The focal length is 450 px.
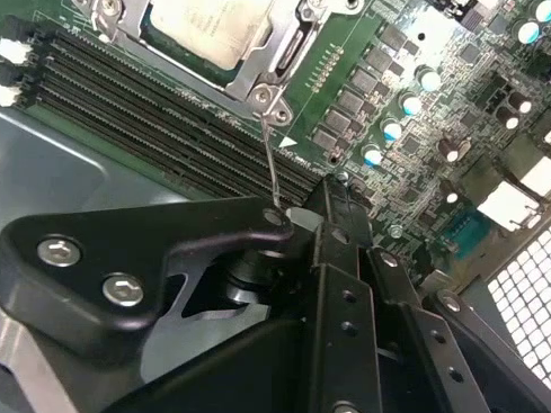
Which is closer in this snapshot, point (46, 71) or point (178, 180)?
point (46, 71)

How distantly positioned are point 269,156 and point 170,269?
133mm

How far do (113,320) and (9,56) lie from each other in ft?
0.54

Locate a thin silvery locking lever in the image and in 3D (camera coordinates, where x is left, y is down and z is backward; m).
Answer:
(270, 168), at (0.002, -0.018, -0.214)

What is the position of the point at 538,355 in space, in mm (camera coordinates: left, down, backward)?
(-97, 55, -156)

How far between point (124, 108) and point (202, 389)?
0.17 meters

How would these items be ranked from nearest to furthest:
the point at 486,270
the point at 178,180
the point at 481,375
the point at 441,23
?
the point at 481,375, the point at 441,23, the point at 486,270, the point at 178,180

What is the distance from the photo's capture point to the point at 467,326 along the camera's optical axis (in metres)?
0.10

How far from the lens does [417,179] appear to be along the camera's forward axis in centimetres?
21.6

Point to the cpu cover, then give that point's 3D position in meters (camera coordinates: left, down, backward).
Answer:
[275, 52], at (0.000, -0.063, -0.187)

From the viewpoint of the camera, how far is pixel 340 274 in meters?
0.10

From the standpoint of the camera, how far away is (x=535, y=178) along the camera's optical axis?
18.1cm

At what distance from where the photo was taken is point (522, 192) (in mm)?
184

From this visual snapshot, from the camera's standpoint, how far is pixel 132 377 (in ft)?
0.23

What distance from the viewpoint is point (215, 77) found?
7.79 inches

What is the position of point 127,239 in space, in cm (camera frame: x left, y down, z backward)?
(2.6, 0.6, -8.2)

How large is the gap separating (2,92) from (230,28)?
9.9 cm

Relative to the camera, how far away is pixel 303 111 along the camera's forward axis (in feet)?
0.67
